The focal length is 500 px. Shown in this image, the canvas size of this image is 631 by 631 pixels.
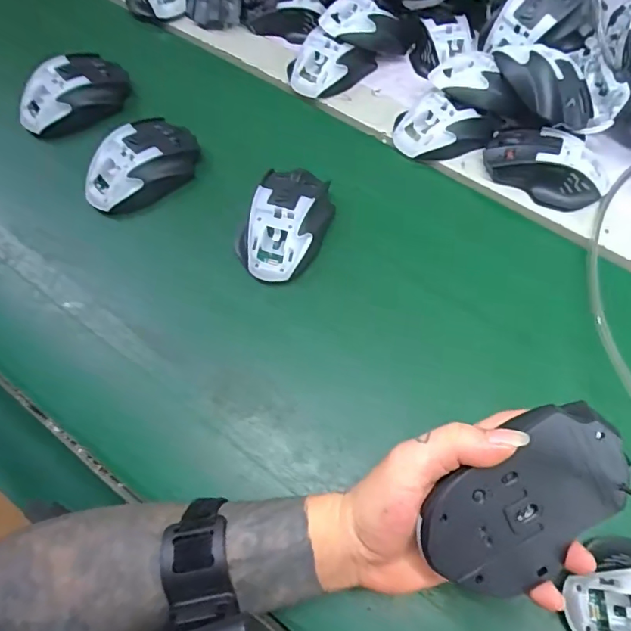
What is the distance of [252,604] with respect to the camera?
28.0cm

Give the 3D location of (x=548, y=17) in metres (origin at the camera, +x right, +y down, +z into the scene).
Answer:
(0.233, -0.298, 0.497)

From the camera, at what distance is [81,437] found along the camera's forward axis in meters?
0.418

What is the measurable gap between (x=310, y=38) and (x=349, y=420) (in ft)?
1.359

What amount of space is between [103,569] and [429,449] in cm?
19.1

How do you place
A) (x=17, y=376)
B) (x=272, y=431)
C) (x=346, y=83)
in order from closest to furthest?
1. (x=272, y=431)
2. (x=17, y=376)
3. (x=346, y=83)

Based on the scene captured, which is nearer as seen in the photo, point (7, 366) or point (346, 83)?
point (7, 366)

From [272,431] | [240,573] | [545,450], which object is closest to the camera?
[545,450]

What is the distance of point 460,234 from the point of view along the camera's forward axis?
1.521ft

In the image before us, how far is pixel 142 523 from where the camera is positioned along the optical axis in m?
0.291

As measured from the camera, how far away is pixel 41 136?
1.779 ft

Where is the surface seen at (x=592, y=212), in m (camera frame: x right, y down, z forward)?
(0.260, -0.097, 0.467)

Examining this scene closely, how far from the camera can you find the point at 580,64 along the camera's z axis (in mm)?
524

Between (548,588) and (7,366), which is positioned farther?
(7,366)

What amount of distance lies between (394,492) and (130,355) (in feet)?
0.901

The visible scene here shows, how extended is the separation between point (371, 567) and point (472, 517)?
66mm

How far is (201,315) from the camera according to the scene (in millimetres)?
444

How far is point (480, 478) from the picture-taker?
0.811ft

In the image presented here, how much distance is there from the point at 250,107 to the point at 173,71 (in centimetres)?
11.7

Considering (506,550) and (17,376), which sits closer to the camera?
(506,550)

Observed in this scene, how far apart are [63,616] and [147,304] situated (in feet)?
0.826

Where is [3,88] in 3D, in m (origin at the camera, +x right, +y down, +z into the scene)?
(-0.383, -0.279, 0.611)

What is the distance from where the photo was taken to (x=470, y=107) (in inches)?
19.54
